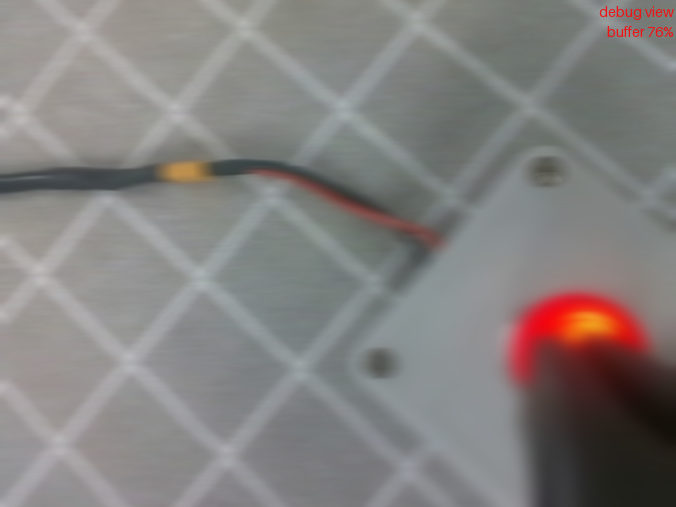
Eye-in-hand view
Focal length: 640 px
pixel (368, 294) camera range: 23 centimetres
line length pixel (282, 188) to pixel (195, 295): 5 centimetres
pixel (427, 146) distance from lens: 23 centimetres
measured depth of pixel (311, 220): 23 centimetres
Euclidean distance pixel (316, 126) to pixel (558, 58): 9 centimetres
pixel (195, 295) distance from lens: 24 centimetres
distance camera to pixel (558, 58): 22 centimetres
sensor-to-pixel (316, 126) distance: 24 centimetres
